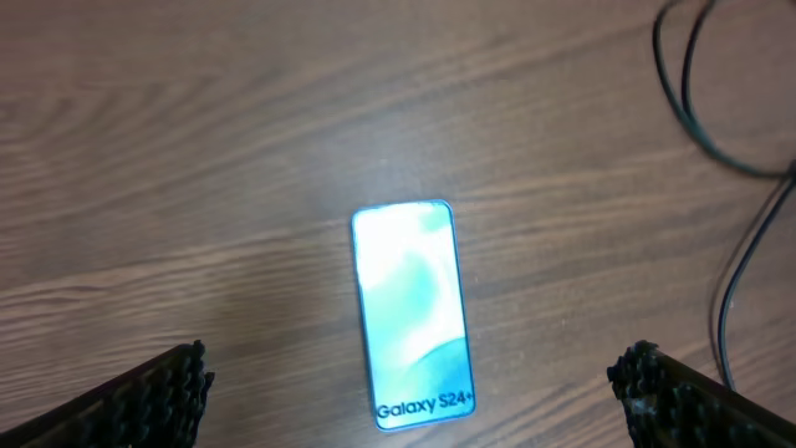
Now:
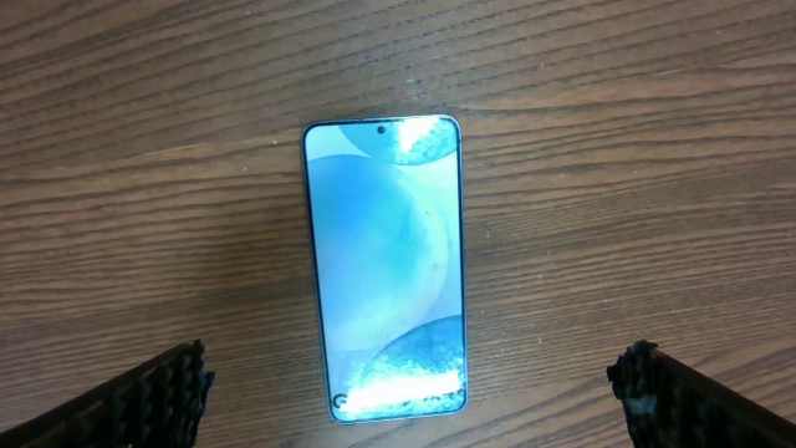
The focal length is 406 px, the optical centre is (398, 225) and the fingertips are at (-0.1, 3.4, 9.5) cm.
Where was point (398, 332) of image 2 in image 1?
[422, 354]
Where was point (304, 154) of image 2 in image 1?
[350, 230]
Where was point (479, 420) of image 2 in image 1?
[486, 424]
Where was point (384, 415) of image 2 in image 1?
[416, 421]
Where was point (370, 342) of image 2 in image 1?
[402, 362]
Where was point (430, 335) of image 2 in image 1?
[444, 355]
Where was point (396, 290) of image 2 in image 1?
[419, 322]
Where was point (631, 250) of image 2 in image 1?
[574, 284]
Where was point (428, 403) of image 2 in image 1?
[448, 409]
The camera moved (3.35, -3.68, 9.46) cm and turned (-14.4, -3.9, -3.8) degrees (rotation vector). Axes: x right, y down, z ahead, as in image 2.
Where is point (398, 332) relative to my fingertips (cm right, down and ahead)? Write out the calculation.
In image 1: (422, 354)
Lens distortion: small
With the camera's turn undone = (422, 354) rotated by (14.4, 3.9, 3.8) degrees = (443, 250)
Shift in y = 250 - 332 = -82 px
Pixels from centre = 250 - 225 = 25 px
Depth = (focal length * move down - pixels from centre * move ahead) / shift = (406 * (-3.68) - 25 * 9.46) / (-82) = (-1494.08 - 236.5) / (-82) = -1730.58 / (-82) = 21.1 cm
Right of the camera = (x - centre x) * depth / focal length = (398 - 398) * 21.1 / 406 = 0.0 cm
Down from the camera = (y - centre y) * depth / focal length = (332 - 225) * 21.1 / 406 = 5.6 cm
From the fingertips = (right, down, depth) - fingertips = (0.0, 5.6, 21.1) - (-0.1, 3.4, 9.5) = (0.1, 2.2, 11.6) cm
Would the fingertips close on that exact spot? no
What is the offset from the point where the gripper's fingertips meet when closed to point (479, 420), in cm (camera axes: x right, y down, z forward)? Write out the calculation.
In image 1: (486, 424)
Lens distortion: small
With the camera's turn undone = (486, 424) rotated by (14.4, 3.9, 3.8) degrees = (497, 317)
Shift in y = 317 - 420 = -103 px
Pixels from centre = 317 - 225 = 92 px
Depth = (focal length * move down - pixels from centre * move ahead) / shift = (406 * (-3.68) - 92 * 9.46) / (-103) = (-1494.08 - 870.32) / (-103) = -2364.4 / (-103) = 23.0 cm
Right of the camera = (x - centre x) * depth / focal length = (479 - 398) * 23.0 / 406 = 4.6 cm
Down from the camera = (y - centre y) * depth / focal length = (420 - 225) * 23.0 / 406 = 11.0 cm
From the fingertips = (right, down, depth) - fingertips = (4.6, 11.0, 23.0) - (-0.1, 3.4, 9.5) = (4.7, 7.6, 13.5) cm
Would the fingertips close on that exact spot? no
